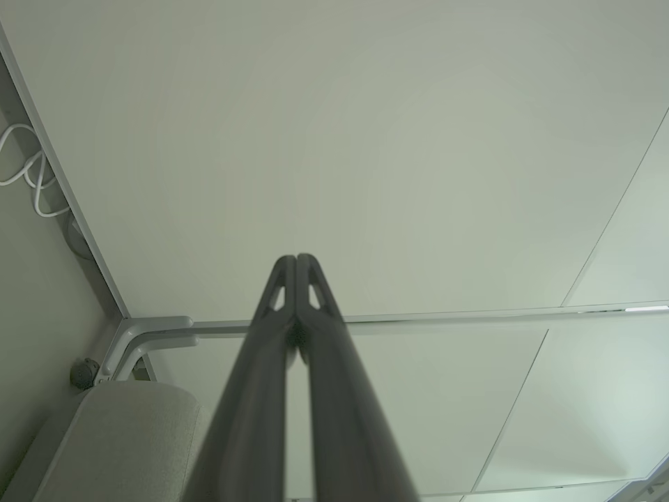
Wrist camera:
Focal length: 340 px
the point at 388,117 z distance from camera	630 millimetres
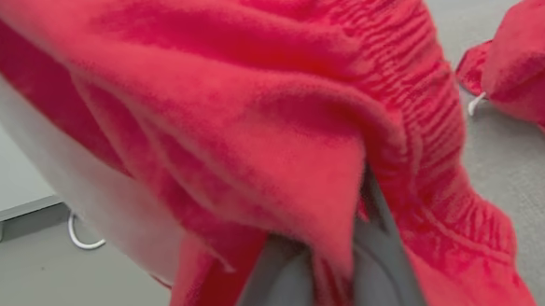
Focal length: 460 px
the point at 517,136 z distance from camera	283 millimetres
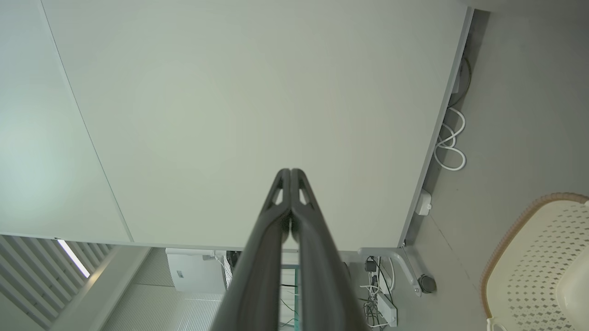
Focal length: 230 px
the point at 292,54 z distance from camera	625 millimetres
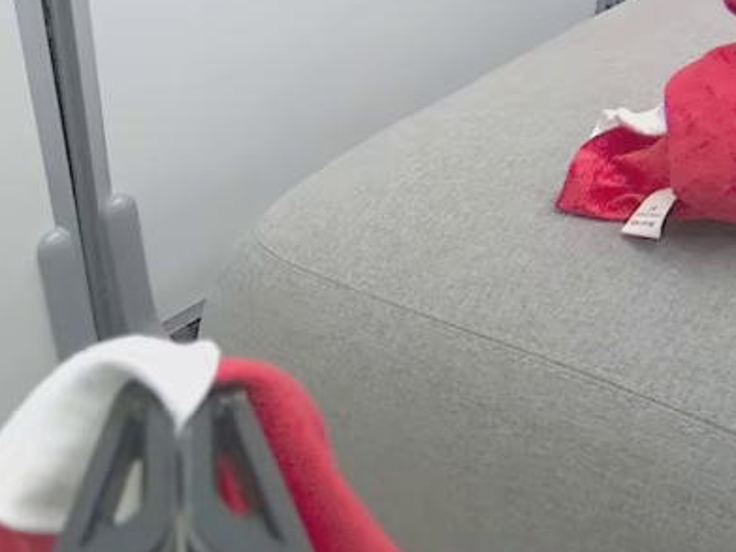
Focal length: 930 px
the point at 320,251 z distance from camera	548 millimetres
